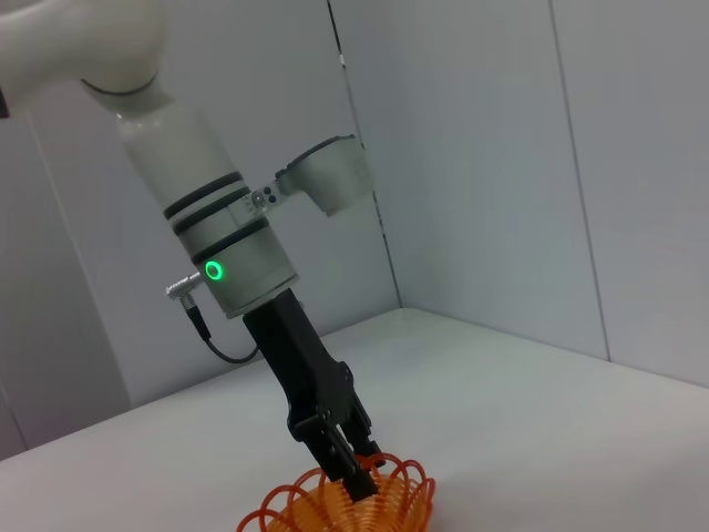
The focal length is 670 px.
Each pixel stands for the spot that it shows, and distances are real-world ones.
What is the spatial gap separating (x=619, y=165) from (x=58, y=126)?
2.029 feet

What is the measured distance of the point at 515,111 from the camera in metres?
0.641

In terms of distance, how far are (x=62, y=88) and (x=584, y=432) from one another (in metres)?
0.674

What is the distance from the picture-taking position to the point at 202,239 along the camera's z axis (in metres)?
0.406

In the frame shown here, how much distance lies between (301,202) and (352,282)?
0.140 metres

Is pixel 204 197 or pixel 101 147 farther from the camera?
pixel 101 147

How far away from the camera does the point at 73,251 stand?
818 mm

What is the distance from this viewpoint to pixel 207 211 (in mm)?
402

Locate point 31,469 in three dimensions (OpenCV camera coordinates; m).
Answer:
(-0.358, 0.219, 0.735)

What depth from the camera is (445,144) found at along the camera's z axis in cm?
76.4

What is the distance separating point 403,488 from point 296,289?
51.0 cm

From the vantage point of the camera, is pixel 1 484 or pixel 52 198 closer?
pixel 1 484

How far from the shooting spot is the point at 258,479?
587 millimetres

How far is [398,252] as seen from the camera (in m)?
0.961

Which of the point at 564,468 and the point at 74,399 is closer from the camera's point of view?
the point at 564,468

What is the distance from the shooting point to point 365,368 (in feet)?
2.572

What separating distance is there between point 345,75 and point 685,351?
1.890 feet

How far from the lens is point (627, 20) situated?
500 millimetres

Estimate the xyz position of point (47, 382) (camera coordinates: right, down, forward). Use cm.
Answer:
(-48.1, 17.6, 103.7)

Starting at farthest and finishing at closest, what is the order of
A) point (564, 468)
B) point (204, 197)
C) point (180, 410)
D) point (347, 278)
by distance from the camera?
1. point (347, 278)
2. point (180, 410)
3. point (564, 468)
4. point (204, 197)

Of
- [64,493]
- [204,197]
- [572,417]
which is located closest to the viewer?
[204,197]

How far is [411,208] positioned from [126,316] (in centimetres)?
38.8

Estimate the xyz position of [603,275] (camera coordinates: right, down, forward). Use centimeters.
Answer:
(21.8, 0.7, 61.0)
